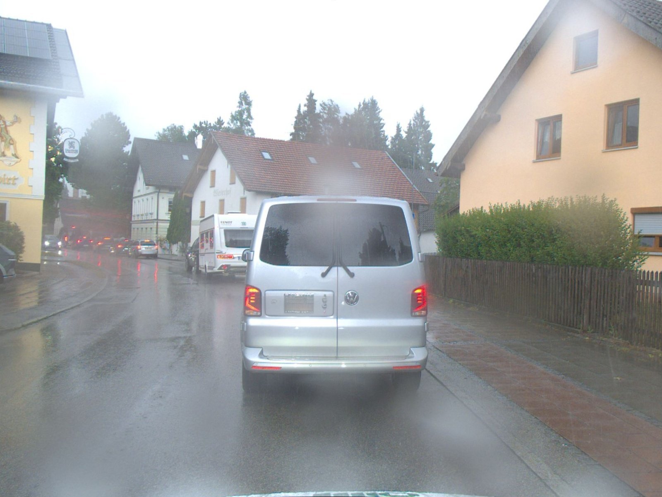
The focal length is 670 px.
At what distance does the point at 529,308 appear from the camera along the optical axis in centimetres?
1300

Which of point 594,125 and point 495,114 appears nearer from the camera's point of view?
point 594,125

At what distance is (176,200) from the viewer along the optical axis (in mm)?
62236

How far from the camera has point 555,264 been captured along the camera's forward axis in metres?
12.0

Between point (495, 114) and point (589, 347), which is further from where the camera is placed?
point (495, 114)

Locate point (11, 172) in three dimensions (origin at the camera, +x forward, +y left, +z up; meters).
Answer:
(25.63, 12.25, 2.77)

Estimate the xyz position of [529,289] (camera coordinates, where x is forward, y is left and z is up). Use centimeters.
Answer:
(1305, -388, -76)

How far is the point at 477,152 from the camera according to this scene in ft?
73.9

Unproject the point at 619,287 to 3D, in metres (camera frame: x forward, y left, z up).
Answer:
(10.08, -4.35, -0.56)

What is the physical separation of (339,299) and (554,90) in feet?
50.9

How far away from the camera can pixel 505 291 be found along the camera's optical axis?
14.0 meters

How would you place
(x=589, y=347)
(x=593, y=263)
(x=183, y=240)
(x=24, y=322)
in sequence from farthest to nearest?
(x=183, y=240)
(x=24, y=322)
(x=593, y=263)
(x=589, y=347)

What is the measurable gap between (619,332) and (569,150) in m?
9.99

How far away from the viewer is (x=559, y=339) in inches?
399

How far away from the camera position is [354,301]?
6221mm

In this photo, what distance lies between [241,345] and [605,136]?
14.7 m

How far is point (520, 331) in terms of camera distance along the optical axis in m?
11.2

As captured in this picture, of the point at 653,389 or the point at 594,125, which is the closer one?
the point at 653,389

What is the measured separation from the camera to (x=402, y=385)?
6220 mm

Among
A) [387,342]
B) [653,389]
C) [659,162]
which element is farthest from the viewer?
[659,162]

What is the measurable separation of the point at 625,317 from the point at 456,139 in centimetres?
1316

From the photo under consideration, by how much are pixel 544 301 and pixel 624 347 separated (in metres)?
3.20

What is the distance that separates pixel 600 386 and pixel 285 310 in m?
3.50
